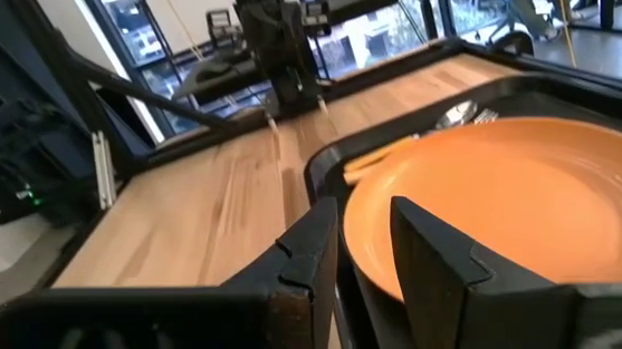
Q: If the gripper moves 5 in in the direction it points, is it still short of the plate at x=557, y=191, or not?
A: Yep
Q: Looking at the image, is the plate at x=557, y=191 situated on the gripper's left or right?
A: The answer is right.
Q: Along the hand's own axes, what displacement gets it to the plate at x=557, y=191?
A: You'd move 7.3 in to the right, 3.6 in down and 7.4 in forward.
